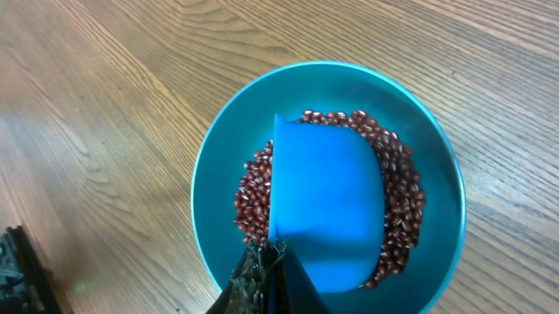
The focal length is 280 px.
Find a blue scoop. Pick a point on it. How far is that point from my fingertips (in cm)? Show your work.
Where the fingertips would meet: at (276, 259), depth ~ 9.5 cm
Blue scoop: at (327, 197), depth ~ 10.7 cm
Forward = object depth - fingertip depth = 10.7 - 9.5 = 1.2 cm
Right of the fingertips ~ 1.9 cm
Down from the fingertips ~ -1.9 cm
Total distance = sqrt(forward**2 + right**2 + down**2) = sqrt(1.2**2 + 1.9**2 + (-1.9)**2) = 2.9 cm
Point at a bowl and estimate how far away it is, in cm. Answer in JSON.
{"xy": [325, 86], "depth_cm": 19.3}
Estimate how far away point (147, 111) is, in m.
0.380
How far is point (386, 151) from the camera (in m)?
0.194
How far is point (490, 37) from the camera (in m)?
0.221
